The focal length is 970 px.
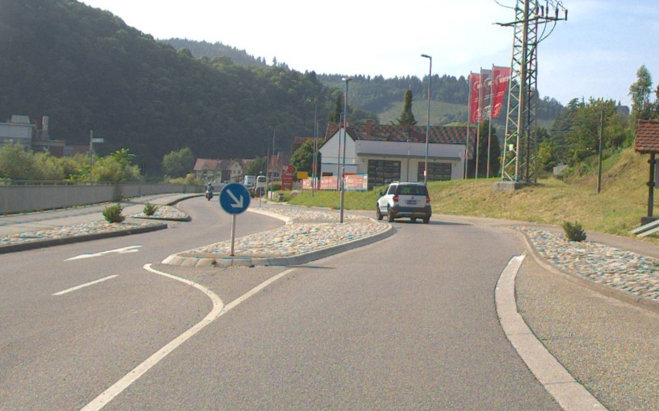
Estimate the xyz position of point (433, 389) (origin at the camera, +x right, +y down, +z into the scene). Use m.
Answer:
(0.78, 1.32, 7.29)

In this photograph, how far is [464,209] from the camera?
1910 inches

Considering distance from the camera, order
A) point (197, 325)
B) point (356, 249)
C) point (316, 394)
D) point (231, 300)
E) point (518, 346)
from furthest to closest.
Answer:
point (356, 249) > point (231, 300) > point (197, 325) > point (518, 346) > point (316, 394)

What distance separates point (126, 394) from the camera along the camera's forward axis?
718 cm

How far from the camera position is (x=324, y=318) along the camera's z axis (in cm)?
1130

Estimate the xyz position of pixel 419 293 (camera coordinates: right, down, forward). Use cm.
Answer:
(127, 118, 1363)

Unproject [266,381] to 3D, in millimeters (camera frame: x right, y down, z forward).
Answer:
(-486, 1315, 7683)

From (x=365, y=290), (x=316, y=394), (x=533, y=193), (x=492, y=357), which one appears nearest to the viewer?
(x=316, y=394)

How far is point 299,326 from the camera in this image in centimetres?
1063

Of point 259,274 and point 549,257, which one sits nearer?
point 259,274

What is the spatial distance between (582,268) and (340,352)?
29.2 ft

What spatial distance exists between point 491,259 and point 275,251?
443cm

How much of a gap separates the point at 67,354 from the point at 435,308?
4.76m

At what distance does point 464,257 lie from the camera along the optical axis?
2046 centimetres

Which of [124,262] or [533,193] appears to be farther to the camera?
[533,193]

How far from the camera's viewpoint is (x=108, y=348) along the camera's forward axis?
9.20 meters

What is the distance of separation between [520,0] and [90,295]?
1563 inches

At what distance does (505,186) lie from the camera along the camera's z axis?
4900cm

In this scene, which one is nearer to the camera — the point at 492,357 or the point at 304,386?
the point at 304,386

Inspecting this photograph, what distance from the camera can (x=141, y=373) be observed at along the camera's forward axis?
8030 mm

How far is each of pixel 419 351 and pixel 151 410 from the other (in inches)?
122

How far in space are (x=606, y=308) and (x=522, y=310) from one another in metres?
1.12

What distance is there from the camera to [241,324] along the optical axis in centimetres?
1080
